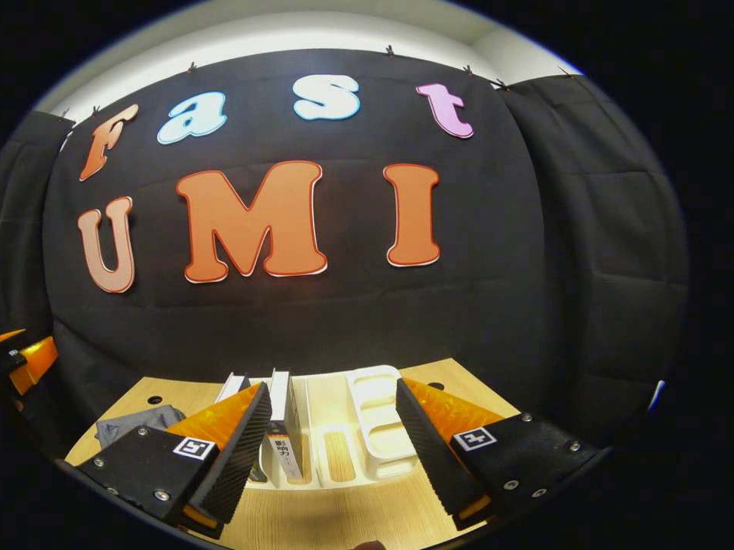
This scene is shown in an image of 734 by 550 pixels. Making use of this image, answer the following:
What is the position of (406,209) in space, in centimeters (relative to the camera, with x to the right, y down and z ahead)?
(10.0, -17.9, 57.9)

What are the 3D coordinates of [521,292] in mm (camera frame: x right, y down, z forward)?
(574, 64, 775)

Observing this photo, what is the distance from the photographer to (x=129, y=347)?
0.46 m

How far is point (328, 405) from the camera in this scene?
0.45 meters

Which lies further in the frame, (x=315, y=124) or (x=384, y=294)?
(x=384, y=294)

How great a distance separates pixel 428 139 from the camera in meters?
0.56

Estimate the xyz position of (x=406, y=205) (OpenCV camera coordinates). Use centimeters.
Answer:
(10.1, -19.1, 57.7)

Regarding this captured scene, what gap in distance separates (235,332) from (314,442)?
0.38 m

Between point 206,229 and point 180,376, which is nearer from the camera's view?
point 206,229

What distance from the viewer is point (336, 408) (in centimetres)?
45.6

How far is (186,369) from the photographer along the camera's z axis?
559 millimetres

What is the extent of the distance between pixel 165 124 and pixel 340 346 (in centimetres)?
85.6

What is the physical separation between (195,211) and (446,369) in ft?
2.83

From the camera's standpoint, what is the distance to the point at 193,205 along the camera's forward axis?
1.461ft

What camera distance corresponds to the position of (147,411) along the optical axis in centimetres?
33.8

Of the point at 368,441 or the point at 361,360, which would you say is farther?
the point at 361,360

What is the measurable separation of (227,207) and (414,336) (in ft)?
2.08

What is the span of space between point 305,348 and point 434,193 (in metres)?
0.58

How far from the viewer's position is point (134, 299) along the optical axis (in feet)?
1.47

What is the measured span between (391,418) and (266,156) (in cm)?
64.6

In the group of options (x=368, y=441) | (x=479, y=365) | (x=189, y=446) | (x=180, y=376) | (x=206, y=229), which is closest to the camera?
(x=189, y=446)

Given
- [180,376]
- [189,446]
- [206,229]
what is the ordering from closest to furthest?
[189,446] < [206,229] < [180,376]

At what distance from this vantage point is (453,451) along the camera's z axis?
0.07 metres
